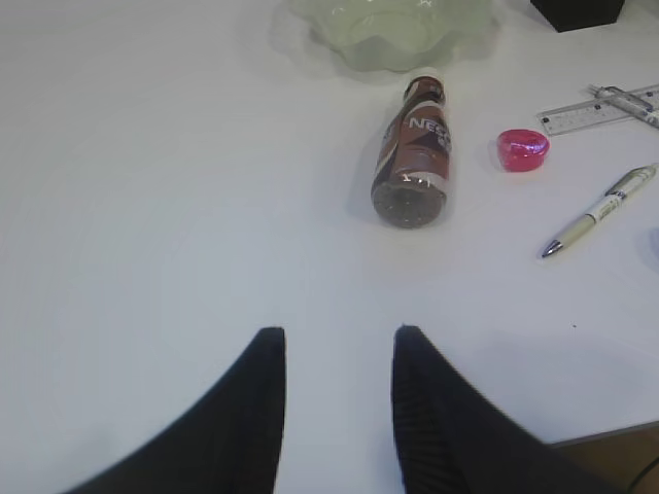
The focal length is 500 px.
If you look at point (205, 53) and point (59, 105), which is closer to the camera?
point (59, 105)

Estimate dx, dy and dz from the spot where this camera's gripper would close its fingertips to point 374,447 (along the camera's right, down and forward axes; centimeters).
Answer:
(2.5, 10.2, 19.3)

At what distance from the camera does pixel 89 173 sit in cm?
46.0

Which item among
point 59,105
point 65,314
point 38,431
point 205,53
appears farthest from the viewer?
point 205,53

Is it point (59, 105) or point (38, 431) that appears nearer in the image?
point (38, 431)

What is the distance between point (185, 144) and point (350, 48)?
18.9 centimetres

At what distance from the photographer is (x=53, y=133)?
0.49 metres

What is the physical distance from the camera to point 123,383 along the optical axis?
0.34m

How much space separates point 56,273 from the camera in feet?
1.30

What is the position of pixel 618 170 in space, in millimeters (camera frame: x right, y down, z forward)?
(249, -52, 441)

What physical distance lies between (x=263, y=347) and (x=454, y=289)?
293 millimetres

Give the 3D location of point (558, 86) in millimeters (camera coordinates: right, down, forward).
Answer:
(228, -144, 511)

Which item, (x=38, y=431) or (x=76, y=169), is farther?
(x=76, y=169)

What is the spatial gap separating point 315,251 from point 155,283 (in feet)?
0.41

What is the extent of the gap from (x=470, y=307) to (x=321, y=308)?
0.353ft

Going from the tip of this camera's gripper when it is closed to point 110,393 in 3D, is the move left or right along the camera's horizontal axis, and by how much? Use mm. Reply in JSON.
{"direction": "left", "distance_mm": 148}

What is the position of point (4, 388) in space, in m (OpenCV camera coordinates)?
(-0.219, 0.106, 0.344)

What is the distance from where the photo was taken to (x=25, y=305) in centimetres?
38.1

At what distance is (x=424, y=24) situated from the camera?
58.5 centimetres

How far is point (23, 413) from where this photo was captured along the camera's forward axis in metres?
0.33

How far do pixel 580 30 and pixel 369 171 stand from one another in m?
0.32

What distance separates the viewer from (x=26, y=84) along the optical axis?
1.774ft

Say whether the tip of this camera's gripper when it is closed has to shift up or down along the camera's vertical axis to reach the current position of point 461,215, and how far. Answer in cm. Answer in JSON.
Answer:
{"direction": "up", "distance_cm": 4.4}

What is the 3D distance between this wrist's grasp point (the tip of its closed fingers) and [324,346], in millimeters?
238

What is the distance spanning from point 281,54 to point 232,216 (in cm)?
23.0

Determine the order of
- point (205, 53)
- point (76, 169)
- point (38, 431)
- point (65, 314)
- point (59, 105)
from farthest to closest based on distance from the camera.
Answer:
point (205, 53)
point (59, 105)
point (76, 169)
point (65, 314)
point (38, 431)

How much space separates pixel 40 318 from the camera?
37.4 centimetres
